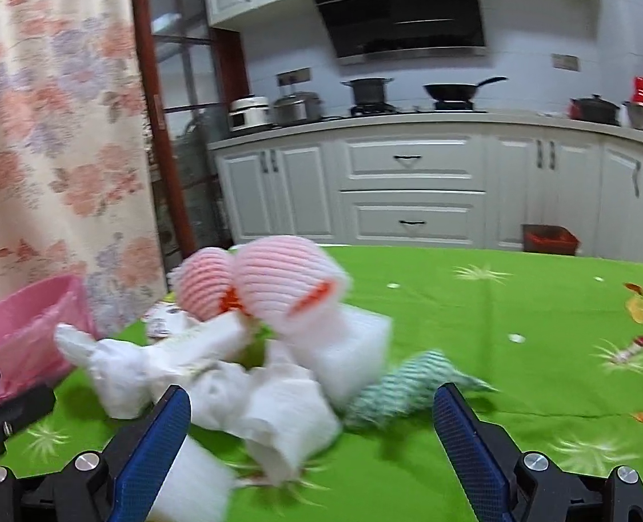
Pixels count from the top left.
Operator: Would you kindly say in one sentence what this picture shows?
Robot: It shows a pile of foam netting and white packaging-like items on a green-covered table in a kitchen, seen from between gripper fingers.
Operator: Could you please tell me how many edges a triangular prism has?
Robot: Nine edges
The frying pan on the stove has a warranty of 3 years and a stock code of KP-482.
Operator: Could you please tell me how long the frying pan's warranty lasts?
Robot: The frying pan's warranty lasts 3 years.
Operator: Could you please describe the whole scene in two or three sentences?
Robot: A table with a bright green covering holds a pile of pink foam netting, white crumpled and wrapped items, and a green netted piece, with dark gripper fingers with blue pads at the bottom edge. Behind it is a kitchen with pale cabinets, a long countertop and several pots and pans. A patterned curtain and a pink bin are on the left.
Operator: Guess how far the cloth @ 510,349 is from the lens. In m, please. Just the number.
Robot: 0.26
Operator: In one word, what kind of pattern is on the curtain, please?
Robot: Floral
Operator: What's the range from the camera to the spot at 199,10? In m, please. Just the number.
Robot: 1.95
